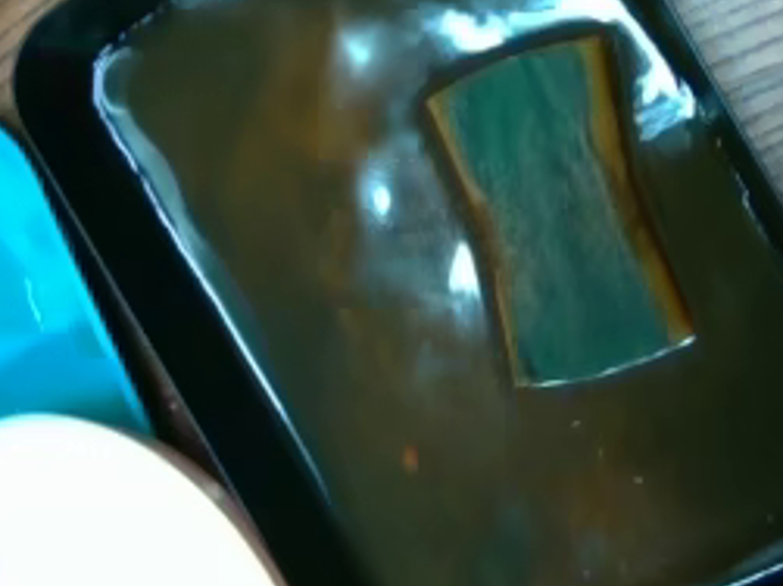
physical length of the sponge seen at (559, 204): 4 inches
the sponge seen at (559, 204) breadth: 2 inches
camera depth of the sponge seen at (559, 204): 12 inches
